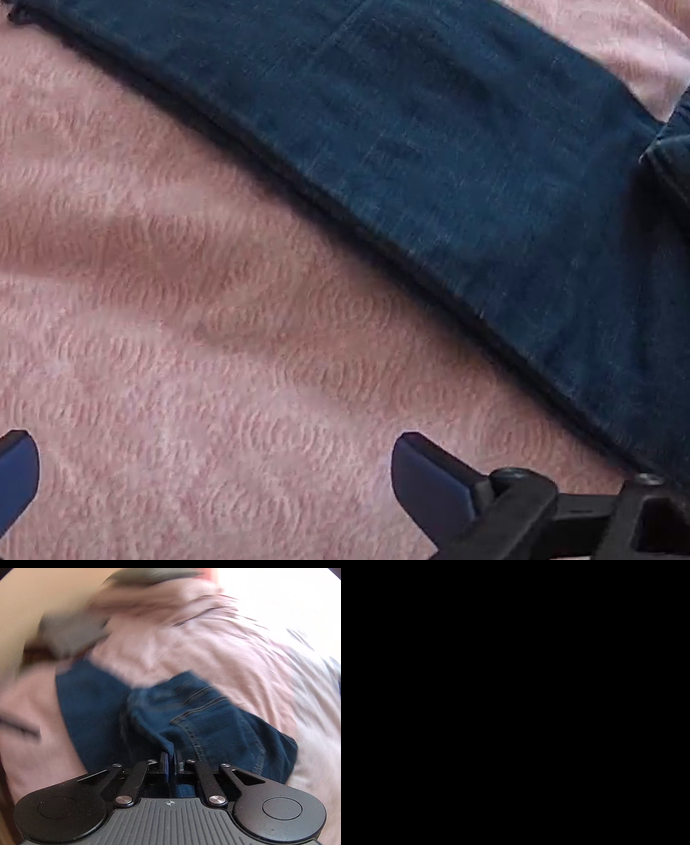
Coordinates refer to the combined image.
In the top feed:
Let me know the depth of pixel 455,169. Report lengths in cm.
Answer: That's 24.0 centimeters.
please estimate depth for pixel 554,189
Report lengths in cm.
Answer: 24.1 centimeters.
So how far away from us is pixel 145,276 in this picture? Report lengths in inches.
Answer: It's about 8.6 inches away.
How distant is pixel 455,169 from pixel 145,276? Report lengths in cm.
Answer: It comes to 12.5 centimeters.
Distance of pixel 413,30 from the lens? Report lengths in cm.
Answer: Roughly 26.3 centimeters from the viewpoint.
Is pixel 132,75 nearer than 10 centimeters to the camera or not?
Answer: no
